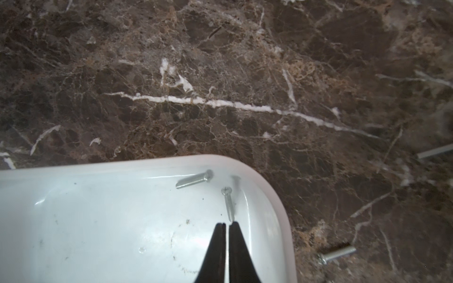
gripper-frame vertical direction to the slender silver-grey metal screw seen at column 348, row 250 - down
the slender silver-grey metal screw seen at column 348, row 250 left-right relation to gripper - right
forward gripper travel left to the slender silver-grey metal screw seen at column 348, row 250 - 0.03 metres
